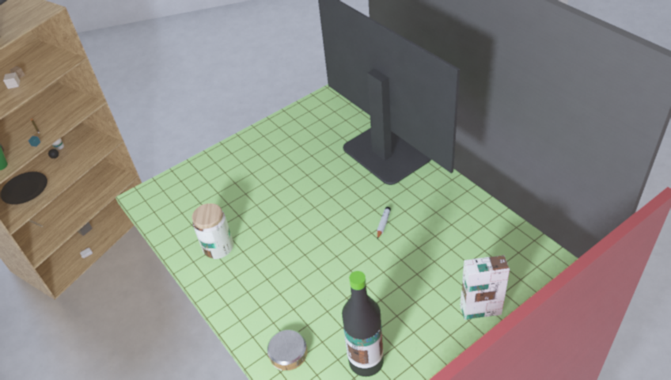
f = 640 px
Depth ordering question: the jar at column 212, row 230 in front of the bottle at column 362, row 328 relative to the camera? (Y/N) N
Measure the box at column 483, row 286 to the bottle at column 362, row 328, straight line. Roughly 29 cm
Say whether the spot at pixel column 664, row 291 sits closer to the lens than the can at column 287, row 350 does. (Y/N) N
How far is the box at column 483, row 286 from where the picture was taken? Roughly 134 cm
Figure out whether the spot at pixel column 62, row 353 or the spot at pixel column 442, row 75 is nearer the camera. The spot at pixel column 442, row 75
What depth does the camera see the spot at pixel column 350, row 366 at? Roughly 136 cm
